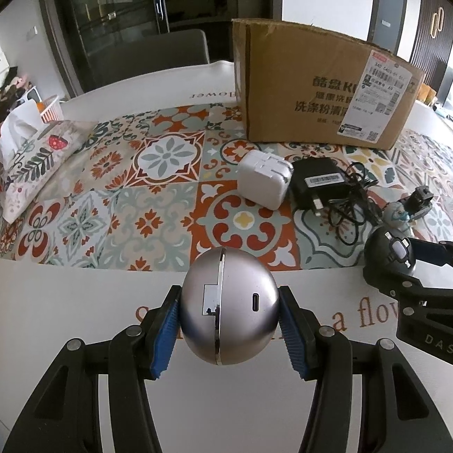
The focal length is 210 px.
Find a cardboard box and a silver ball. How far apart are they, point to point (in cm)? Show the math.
Cardboard box: at (308, 84), depth ≈ 16.7 cm
Silver ball: at (229, 302), depth ≈ 9.5 cm
Gap across the image ≈ 20.3 cm
Depth gap = 16.7 − 9.5 = 7.2 cm
Total distance = √(gap across the image² + depth gap²) = √(20.3² + 7.2²) = 21.5 cm
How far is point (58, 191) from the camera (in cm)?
23.9
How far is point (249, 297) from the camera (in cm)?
9.8
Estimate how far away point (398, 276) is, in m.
0.113
